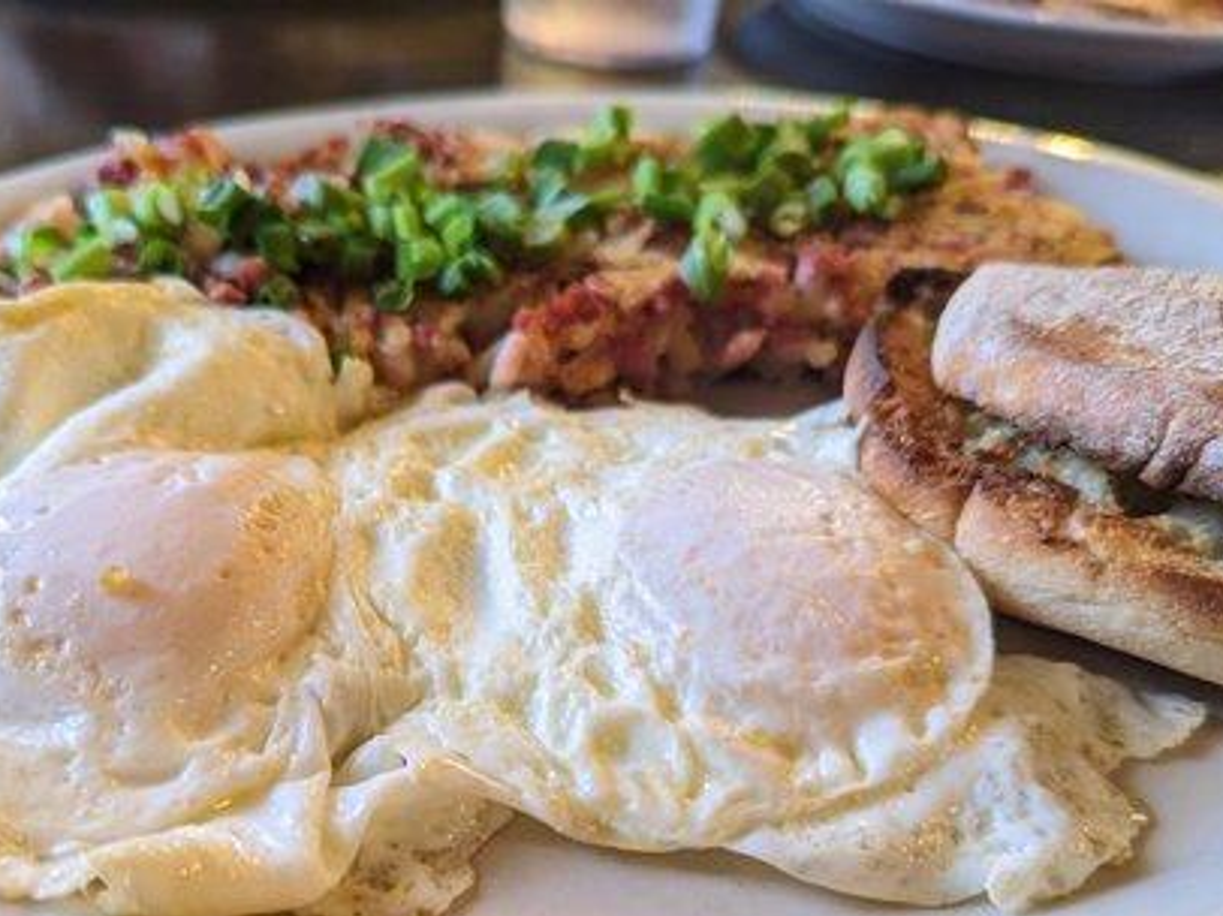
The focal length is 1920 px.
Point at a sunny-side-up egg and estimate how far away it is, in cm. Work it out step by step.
Position in the image: (727, 652)
Edges: (329, 465), (1137, 827)
Size in the image = √((1137 - 329)² + (827 - 465)²) = 885 px
Actual size ≈ 10.3 cm
Depth = focal length · actual size / size in the image = 1920 · 10.3 / 885 = 22.3 cm
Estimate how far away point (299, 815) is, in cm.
20.7
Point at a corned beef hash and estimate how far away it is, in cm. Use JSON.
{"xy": [522, 251], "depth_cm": 27.8}
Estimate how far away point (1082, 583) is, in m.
0.223
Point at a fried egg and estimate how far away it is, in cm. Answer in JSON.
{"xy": [378, 637], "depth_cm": 22.5}
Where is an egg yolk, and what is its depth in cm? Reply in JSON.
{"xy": [128, 586], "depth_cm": 21.9}
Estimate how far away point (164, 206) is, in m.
0.271
